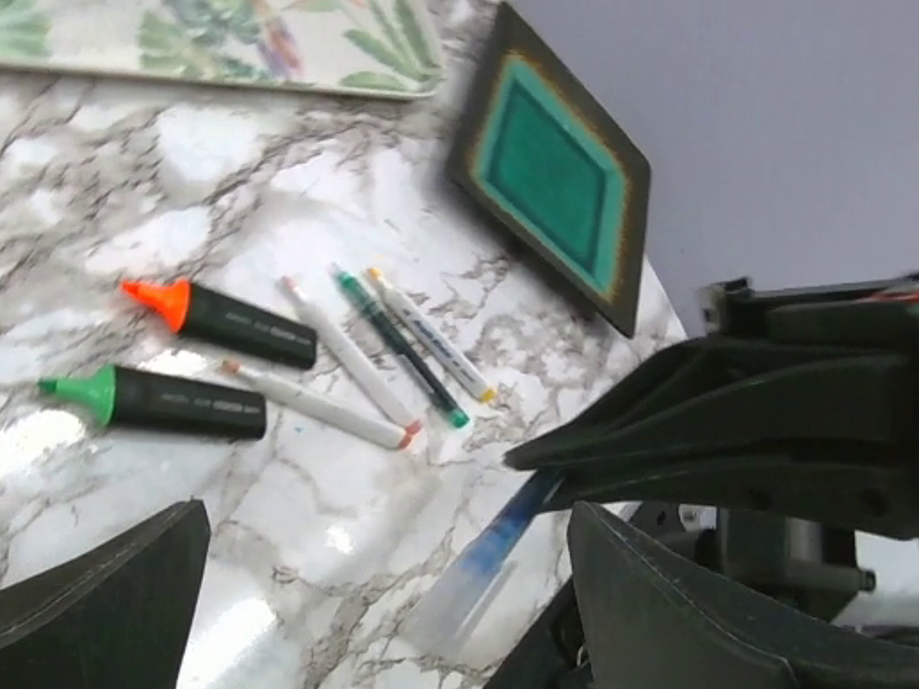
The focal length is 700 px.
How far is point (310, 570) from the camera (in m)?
0.342
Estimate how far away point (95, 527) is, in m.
0.283
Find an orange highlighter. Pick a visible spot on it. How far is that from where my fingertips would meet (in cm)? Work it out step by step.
Where the fingertips would meet: pixel (388, 522), depth ≈ 14.9 cm
Orange highlighter: pixel (202, 314), depth ≈ 32.0 cm
Forward = object depth − fingertip depth = 32.0 − 14.9 = 17.1 cm
Right of the fingertips ≈ -9.3 cm
Down from the fingertips ≈ -7.4 cm
Total distance = √(forward² + right² + down²) = √(17.1² + (-9.3)² + (-7.4)²) = 20.8 cm
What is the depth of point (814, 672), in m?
0.063
